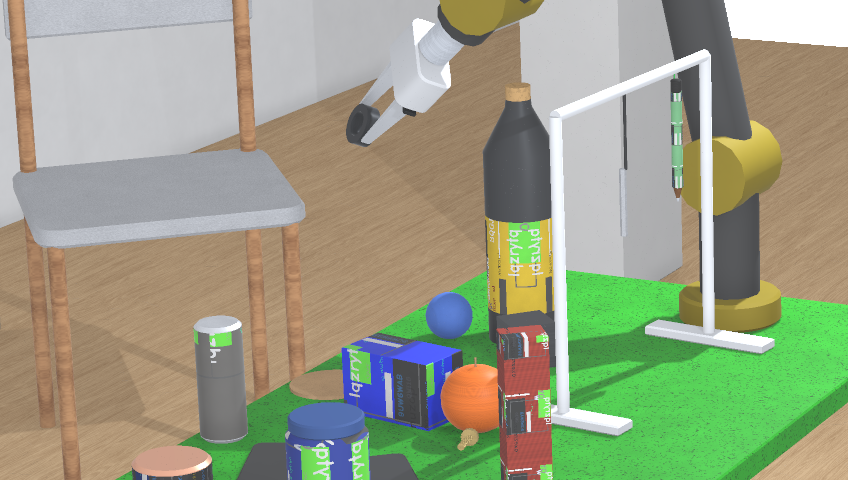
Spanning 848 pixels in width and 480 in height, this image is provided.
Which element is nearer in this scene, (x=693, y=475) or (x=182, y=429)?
(x=693, y=475)

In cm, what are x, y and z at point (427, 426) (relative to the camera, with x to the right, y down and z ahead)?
(0.4, 20.6, 352.9)

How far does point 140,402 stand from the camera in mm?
5656

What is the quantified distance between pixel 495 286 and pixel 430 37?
35.1 centimetres

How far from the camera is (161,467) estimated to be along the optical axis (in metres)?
3.351

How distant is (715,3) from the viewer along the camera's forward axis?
3.766 metres

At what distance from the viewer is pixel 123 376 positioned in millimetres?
5799

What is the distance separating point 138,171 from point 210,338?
1.943 m

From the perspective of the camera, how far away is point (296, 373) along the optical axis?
17.106ft

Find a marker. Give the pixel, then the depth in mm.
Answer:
(676,136), 3656 mm

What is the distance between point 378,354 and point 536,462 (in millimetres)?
334

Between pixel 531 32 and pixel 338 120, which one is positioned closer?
pixel 531 32

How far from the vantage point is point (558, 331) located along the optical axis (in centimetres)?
350.9

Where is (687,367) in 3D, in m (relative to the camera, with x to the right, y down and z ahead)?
(0.306, 0.148, 3.708)

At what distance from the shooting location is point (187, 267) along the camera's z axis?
6.453 m

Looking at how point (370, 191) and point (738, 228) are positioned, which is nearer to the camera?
point (738, 228)

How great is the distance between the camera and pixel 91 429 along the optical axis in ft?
18.134

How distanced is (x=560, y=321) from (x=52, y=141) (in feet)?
11.641
